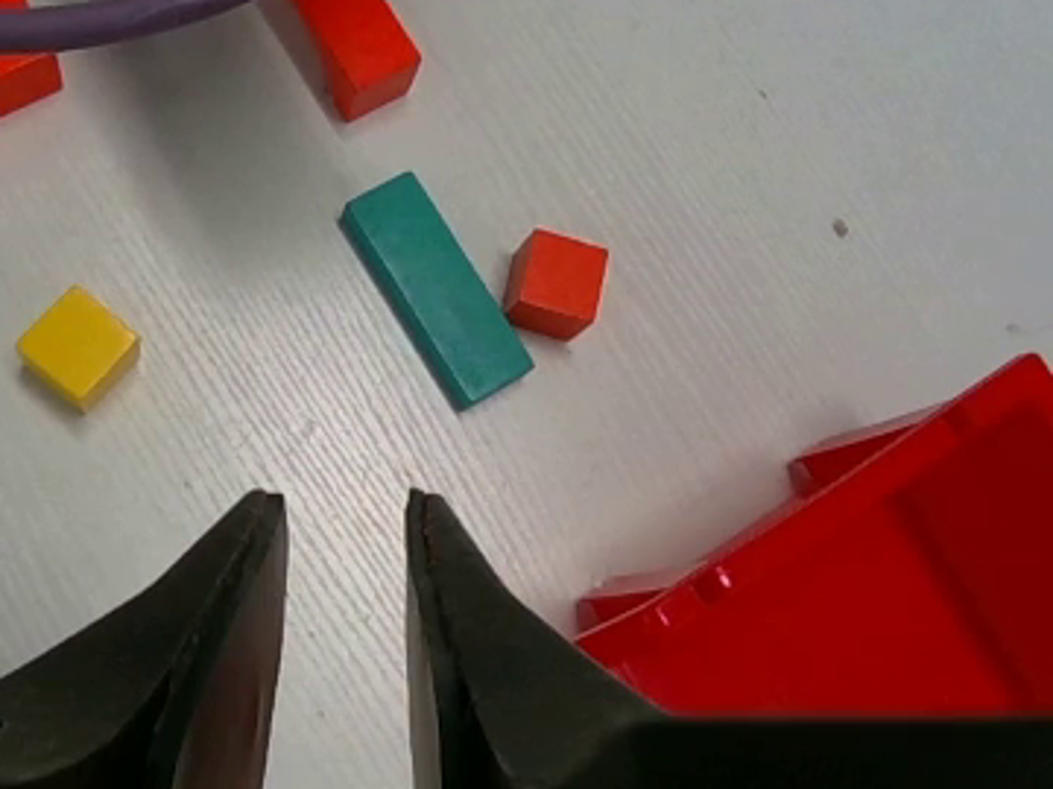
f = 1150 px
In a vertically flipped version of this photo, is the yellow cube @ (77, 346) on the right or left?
left
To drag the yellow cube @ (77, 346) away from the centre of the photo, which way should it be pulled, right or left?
left
